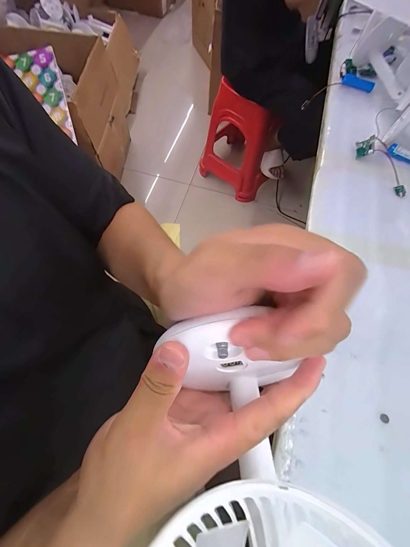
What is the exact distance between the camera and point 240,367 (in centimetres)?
16.4

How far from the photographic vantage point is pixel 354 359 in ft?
1.076

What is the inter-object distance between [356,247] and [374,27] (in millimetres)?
386

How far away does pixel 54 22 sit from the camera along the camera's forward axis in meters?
1.548

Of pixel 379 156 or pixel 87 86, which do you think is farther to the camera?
pixel 87 86

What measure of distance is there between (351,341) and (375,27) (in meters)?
0.534

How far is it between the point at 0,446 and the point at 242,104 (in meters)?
1.237

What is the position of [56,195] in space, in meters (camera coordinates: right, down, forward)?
(-0.120, -0.063, 0.202)

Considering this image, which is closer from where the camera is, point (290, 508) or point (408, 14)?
point (290, 508)

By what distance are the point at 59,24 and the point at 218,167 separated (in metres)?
1.377

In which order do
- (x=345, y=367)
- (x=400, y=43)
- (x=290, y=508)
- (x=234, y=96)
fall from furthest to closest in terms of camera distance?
1. (x=234, y=96)
2. (x=400, y=43)
3. (x=345, y=367)
4. (x=290, y=508)

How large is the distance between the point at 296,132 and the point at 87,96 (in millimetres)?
1021

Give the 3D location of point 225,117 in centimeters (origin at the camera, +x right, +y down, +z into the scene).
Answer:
(9.6, -73.1, 116.6)

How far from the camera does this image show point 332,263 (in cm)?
9.1

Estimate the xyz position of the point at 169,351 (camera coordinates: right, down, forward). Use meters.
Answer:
(-0.019, 0.042, 0.135)

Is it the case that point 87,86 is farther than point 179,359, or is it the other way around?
point 87,86

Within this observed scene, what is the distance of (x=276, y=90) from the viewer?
2.784 feet

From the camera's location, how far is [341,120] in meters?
0.617

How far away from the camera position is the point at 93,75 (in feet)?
3.933

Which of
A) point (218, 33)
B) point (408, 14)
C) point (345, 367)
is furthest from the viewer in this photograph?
point (218, 33)

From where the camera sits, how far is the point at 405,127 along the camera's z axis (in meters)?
0.423

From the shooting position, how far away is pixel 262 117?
1025 mm

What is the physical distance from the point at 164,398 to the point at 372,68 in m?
0.792
